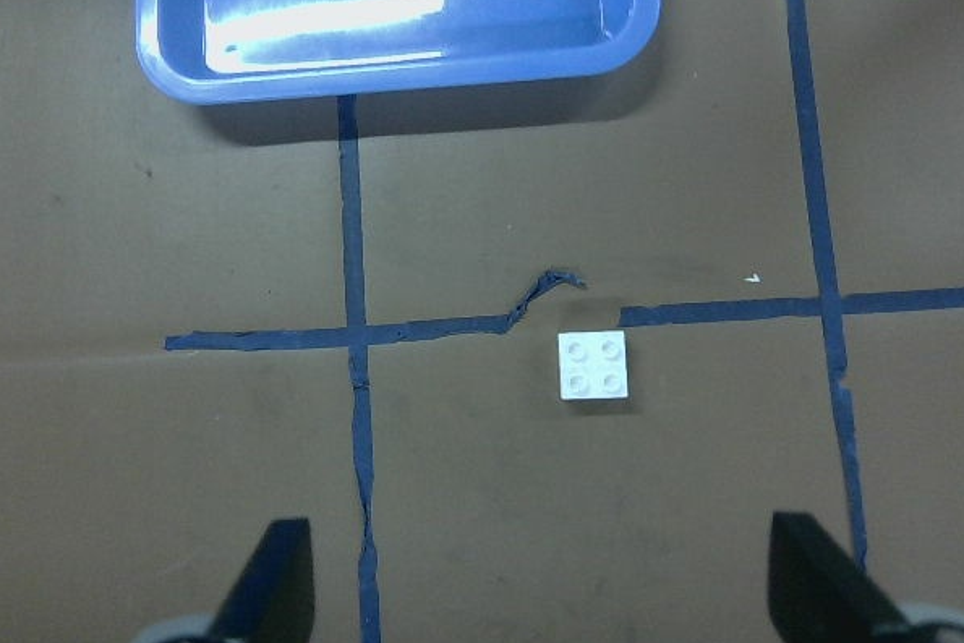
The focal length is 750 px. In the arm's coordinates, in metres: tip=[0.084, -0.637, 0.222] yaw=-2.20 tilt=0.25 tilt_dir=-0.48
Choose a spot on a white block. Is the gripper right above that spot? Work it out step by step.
White block: pixel (592, 358)
Going straight down, the gripper lands at: (526, 439)
Error right in the picture ≈ 0.033 m
Error up in the picture ≈ 0.039 m
Picture right, in the arm's axes = (cos(yaw), sin(yaw)) = (cos(-2.20), sin(-2.20)) = (-0.589, -0.808)
Picture up, in the arm's axes = (-sin(yaw), cos(yaw)) = (0.808, -0.589)
Move = error right * picture right + error up * picture up = 0.033 * (-0.589, -0.808) + 0.039 * (0.808, -0.589) = (0.012, -0.050) m
Goal = tip + move = (0.084, -0.637) + (0.012, -0.050) = (0.096, -0.687) m
Distance to move = sqrt(0.012^2 + (-0.050)^2) = 0.051 m
Lined up (within 0.02 m)? 0.051 >= 0.02, so no
